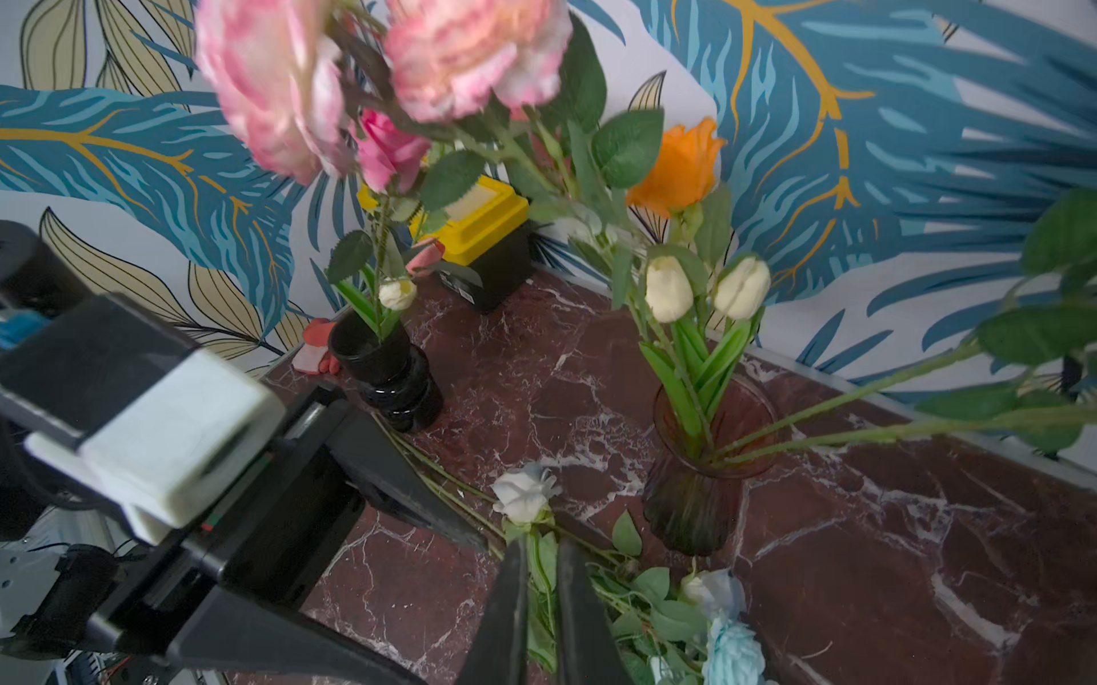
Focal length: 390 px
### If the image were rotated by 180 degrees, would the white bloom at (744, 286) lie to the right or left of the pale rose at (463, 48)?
left

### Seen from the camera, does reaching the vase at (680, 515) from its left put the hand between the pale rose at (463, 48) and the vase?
yes

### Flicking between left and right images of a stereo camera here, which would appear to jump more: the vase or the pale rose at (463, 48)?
the pale rose

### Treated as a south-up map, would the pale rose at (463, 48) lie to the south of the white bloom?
yes

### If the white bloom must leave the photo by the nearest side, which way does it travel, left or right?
right

